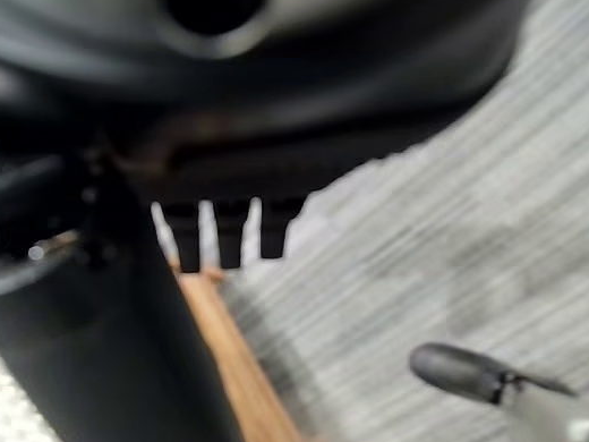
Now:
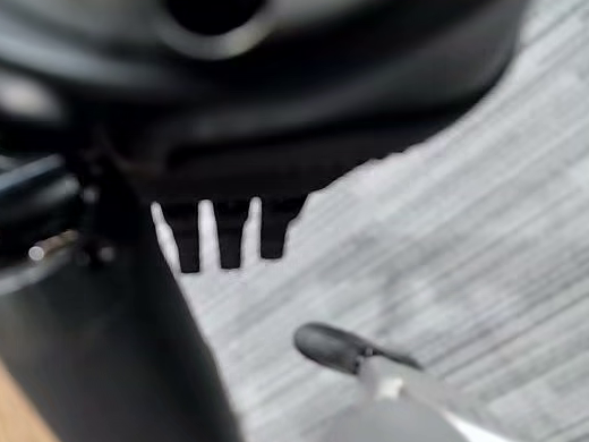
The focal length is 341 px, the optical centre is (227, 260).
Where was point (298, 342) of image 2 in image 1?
[416, 366]
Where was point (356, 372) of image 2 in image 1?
[497, 401]
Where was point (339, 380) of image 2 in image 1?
[470, 408]
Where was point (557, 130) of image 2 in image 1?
out of view
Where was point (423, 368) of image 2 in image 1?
[577, 395]
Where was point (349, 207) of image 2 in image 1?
[463, 213]
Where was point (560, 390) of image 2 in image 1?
out of view
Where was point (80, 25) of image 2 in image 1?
on the gripper
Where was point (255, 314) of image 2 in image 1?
[358, 334]
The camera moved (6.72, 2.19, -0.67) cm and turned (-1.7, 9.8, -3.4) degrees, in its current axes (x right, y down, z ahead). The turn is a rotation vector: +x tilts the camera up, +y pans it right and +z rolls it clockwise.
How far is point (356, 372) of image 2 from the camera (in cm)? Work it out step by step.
Match in image 1: (497, 401)
Lens distortion: small
Without the rotation = (497, 401) rotated by (1.7, -9.8, 3.4) degrees = (403, 388)
Shift in x = 403 - 356 = 47 px
Pixels from centre = 403 - 227 = 176 px
Depth = (focal length · move right - pixels from centre · move ahead) / shift = (341 · 6.72 - 176 · (-0.67)) / 47 = (2291.52 - (-117.92)) / 47 = 2409.44 / 47 = 51.3 cm
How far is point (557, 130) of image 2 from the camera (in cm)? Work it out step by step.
Match in image 1: out of view, so can't triangulate
Depth ≈ 51.6 cm
